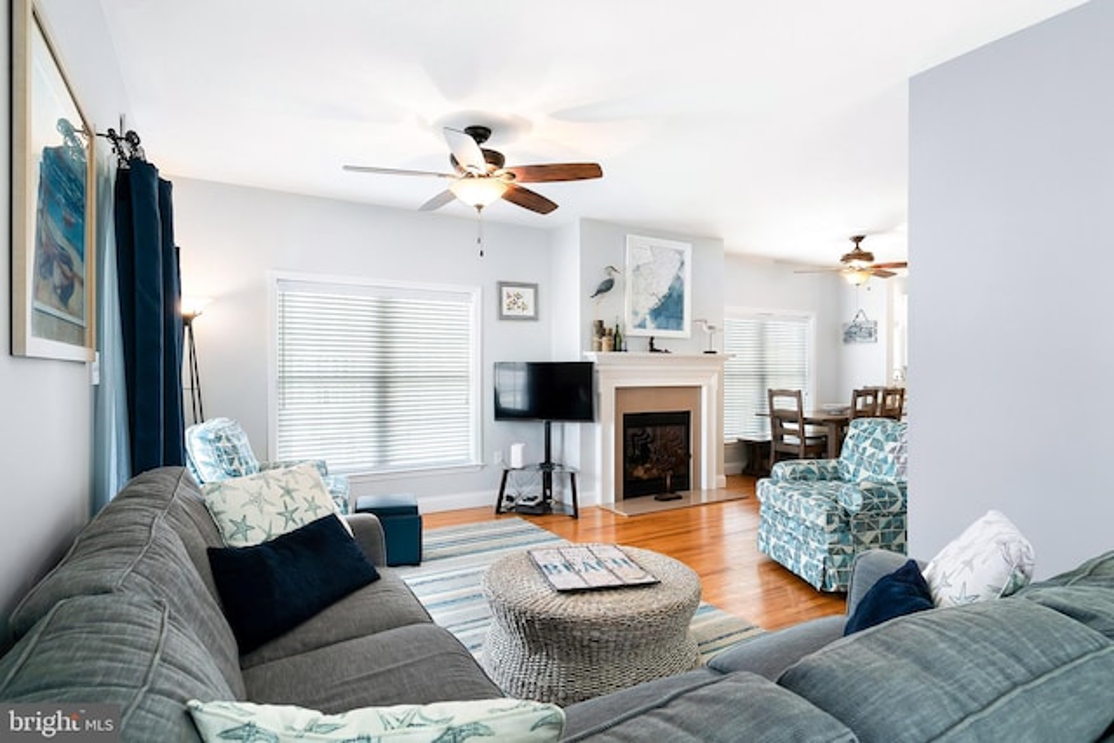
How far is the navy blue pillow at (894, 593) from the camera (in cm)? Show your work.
Edge pixels: (843, 633), (934, 604)
True size ~ 22.1 cm
Size in the image = sqrt((934 - 843)**2 + (633 - 604)**2) = 96 px
Focal length ~ 580 px
Distance = focal length * true size / size in the image = 580 * 22.1 / 96 = 133.5 cm
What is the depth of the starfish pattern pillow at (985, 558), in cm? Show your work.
Edge pixels: (934, 602), (1026, 537)
True size ~ 25.6 cm
Size in the image = sqrt((1026 - 934)**2 + (602 - 537)**2) = 113 px
Distance = focal length * true size / size in the image = 580 * 25.6 / 113 = 131.4 cm
